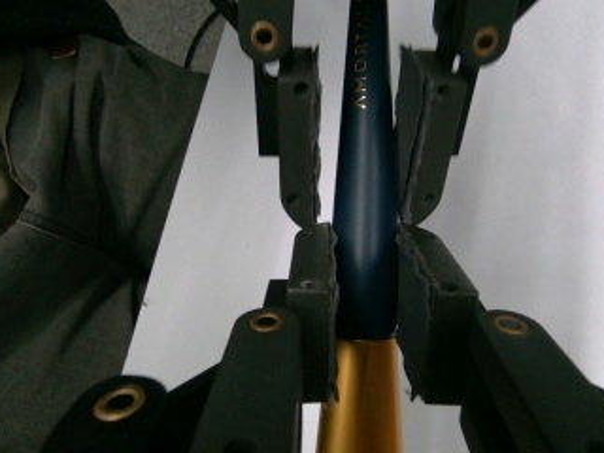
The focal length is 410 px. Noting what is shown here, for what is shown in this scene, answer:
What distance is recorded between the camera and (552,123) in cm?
22.6

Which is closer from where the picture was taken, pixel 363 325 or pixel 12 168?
pixel 363 325

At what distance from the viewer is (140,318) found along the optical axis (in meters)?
0.204

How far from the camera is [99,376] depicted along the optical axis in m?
0.295

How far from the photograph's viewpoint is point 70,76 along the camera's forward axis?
321mm

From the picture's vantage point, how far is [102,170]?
1.054 feet

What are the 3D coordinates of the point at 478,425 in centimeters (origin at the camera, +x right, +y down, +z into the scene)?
(2.9, 3.3, 6.6)

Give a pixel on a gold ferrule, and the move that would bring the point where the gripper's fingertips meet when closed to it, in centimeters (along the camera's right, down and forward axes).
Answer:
(357, 397), offset (-0.3, 2.7, -2.8)

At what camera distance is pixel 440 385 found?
0.075 m

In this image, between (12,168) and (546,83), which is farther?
(12,168)

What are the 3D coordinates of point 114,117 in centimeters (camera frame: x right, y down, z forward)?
(-14.6, -8.5, 32.6)

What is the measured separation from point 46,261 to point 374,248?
281mm

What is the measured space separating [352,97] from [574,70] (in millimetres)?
203

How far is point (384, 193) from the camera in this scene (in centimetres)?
9.6

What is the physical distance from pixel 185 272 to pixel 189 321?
24mm

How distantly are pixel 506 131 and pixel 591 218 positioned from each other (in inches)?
2.57

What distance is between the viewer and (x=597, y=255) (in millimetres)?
208

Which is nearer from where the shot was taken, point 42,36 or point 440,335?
point 440,335
